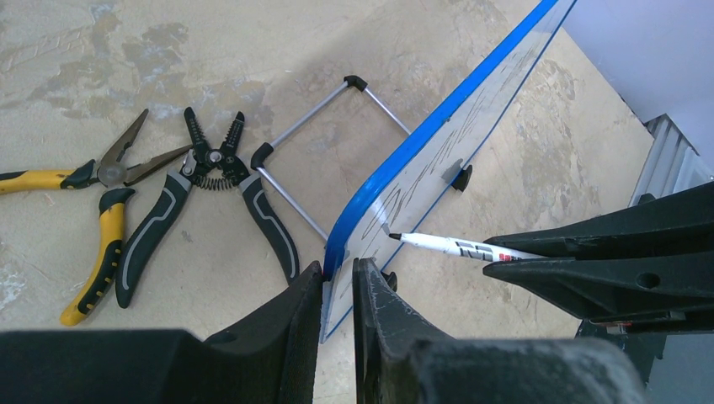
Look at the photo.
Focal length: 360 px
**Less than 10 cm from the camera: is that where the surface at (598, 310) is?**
no

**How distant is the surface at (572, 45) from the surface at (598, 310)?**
54.1 cm

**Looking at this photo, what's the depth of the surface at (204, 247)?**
28.3 cm

